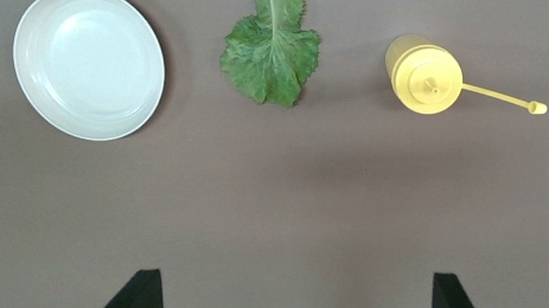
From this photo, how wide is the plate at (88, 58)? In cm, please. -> It's about 20.2cm across.
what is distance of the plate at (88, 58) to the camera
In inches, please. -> Roughly 23.7in from the viewpoint.
